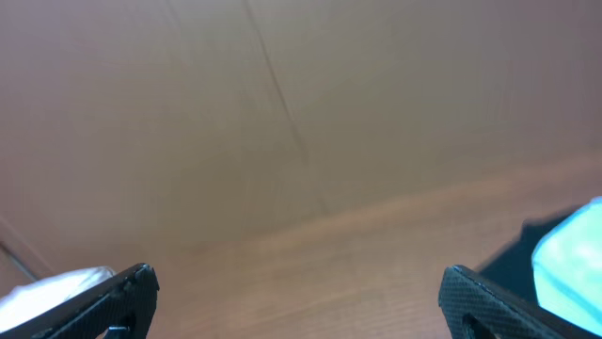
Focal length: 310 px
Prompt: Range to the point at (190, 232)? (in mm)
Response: 762 millimetres

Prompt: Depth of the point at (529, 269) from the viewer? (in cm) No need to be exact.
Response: 37 centimetres

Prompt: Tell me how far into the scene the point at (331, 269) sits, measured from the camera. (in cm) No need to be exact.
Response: 51 centimetres

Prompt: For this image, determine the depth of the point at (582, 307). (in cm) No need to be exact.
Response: 30 centimetres

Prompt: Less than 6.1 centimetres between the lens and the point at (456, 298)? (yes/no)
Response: no

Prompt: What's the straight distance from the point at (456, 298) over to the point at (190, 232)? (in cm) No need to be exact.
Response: 76 centimetres

